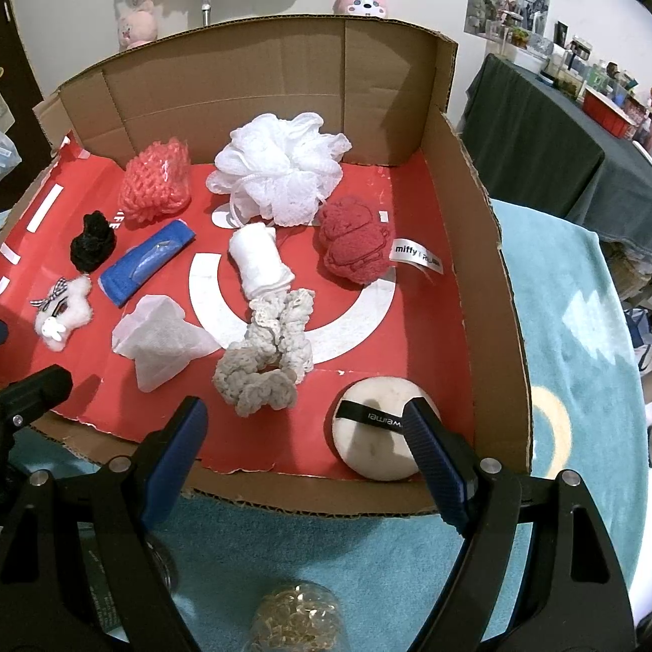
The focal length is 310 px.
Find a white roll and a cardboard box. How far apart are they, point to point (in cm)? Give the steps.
White roll: at (254, 245), depth ≈ 18.2 cm
Cardboard box: at (379, 80), depth ≈ 17.8 cm
Gap across the image ≈ 16.2 cm
Depth gap = 18.2 − 17.8 = 0.4 cm
Distance = √(gap across the image² + depth gap²) = √(16.2² + 0.4²) = 16.2 cm
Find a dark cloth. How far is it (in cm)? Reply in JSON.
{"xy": [537, 152], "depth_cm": 48.3}
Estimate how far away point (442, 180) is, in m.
0.178
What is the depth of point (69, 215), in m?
0.221
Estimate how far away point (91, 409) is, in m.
0.150
